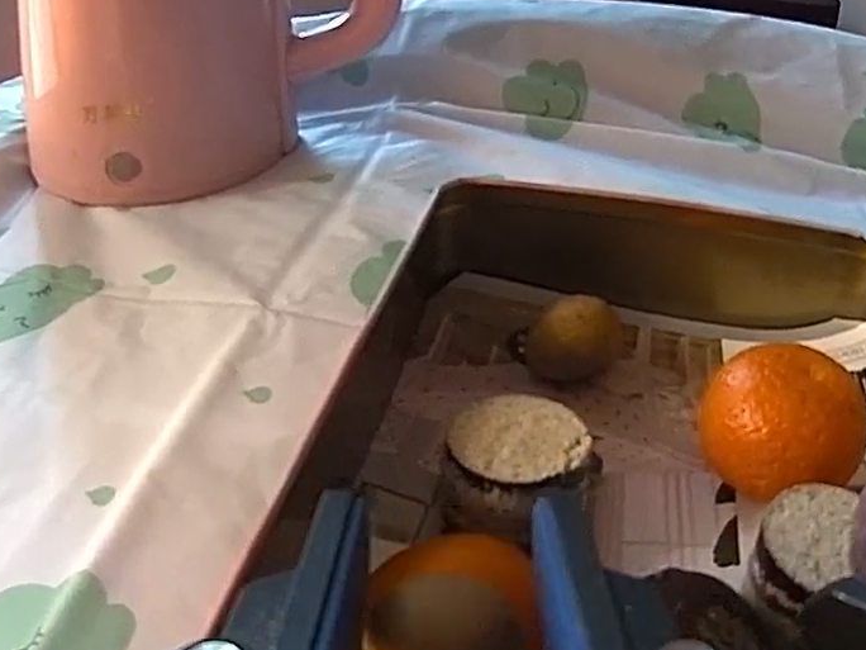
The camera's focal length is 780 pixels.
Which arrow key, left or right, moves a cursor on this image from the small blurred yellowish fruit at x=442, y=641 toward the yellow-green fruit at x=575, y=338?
Right

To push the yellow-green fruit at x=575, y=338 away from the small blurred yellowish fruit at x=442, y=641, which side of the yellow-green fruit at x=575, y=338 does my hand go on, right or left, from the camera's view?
Left

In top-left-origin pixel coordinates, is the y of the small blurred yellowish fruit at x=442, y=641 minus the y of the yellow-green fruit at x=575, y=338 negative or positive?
Positive

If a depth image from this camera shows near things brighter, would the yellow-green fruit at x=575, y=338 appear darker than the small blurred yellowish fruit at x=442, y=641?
Yes

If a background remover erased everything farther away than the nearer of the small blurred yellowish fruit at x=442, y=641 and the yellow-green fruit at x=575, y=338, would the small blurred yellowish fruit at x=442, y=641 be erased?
No

